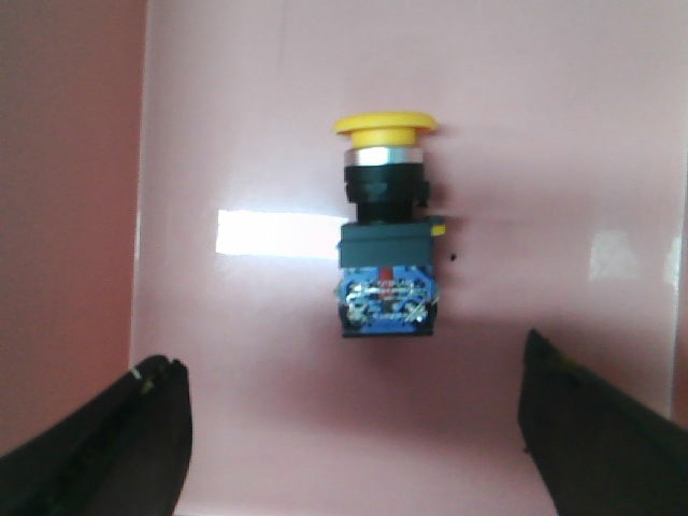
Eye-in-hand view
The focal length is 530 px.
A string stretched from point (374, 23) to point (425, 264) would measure 10.3 centimetres.
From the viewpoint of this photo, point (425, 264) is 18.3 centimetres away.
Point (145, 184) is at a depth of 22.6 centimetres.
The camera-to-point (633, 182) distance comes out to 20.6 centimetres.
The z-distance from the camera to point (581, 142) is 20.8 centimetres.
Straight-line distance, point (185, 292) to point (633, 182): 18.6 centimetres.
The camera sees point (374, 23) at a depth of 21.5 centimetres.
